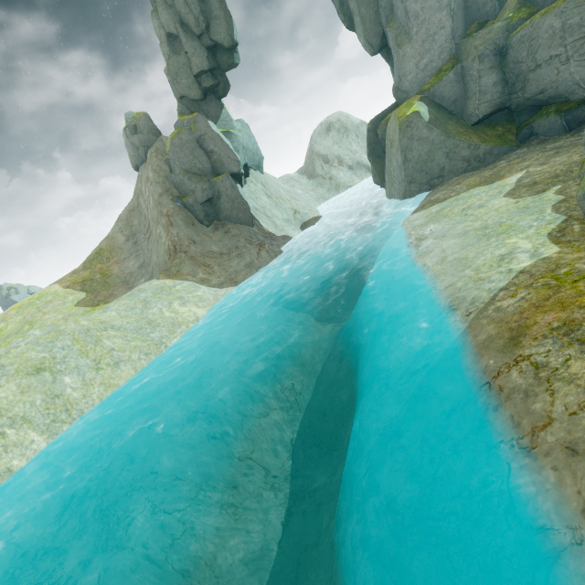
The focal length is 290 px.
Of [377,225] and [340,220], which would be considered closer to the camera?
[377,225]

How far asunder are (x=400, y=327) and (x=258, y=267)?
54.0 ft

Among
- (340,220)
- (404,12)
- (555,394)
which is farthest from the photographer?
(340,220)

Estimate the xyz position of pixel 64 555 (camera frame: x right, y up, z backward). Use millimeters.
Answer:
(-7310, -8423, -9375)

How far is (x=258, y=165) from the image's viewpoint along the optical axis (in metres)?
34.3

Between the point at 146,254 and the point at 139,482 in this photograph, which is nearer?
the point at 139,482

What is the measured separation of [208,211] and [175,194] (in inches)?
147

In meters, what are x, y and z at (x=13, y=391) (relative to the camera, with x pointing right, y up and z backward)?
(-12.69, -4.51, -13.29)

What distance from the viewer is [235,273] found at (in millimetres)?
23719

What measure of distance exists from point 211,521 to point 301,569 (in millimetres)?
3355

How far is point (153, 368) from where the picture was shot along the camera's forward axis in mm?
15422

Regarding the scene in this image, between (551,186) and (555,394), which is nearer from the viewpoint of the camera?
(555,394)

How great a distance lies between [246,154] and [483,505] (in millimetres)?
35036

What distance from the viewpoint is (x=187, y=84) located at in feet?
93.1

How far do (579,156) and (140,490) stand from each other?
21272 mm

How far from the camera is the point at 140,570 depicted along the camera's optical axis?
344 inches

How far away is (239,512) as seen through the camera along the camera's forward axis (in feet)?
35.7

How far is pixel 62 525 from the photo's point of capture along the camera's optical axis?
10234mm

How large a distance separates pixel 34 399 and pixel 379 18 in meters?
32.5

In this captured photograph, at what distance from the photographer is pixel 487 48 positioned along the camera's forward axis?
17.0 metres

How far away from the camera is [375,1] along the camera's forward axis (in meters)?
21.4

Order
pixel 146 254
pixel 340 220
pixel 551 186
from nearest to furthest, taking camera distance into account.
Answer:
pixel 551 186
pixel 146 254
pixel 340 220

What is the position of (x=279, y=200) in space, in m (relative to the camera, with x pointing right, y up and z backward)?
(-1.54, 10.68, -34.00)
